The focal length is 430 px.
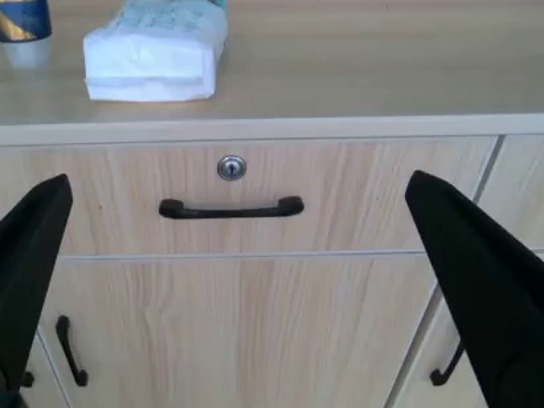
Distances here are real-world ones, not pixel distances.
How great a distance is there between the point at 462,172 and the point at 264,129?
6.02 inches

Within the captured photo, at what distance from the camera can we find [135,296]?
369 mm

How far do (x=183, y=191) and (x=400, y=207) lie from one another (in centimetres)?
16.7

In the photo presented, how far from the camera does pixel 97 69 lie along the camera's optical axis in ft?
0.890

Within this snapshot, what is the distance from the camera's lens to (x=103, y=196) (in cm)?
29.4

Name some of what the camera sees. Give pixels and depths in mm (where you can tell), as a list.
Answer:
- tube (15, 5)
- tissue pack (156, 44): 271 mm

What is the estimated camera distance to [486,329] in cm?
9.5

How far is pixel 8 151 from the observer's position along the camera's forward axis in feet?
0.843

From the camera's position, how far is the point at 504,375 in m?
0.089

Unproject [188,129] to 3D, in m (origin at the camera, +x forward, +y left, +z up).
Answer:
(0.275, 0.054, 0.048)

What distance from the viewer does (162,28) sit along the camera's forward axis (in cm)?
28.3

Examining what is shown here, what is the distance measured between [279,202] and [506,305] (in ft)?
0.769

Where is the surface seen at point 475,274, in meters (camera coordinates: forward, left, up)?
(0.100, -0.043, -0.015)

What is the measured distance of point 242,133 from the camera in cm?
28.2
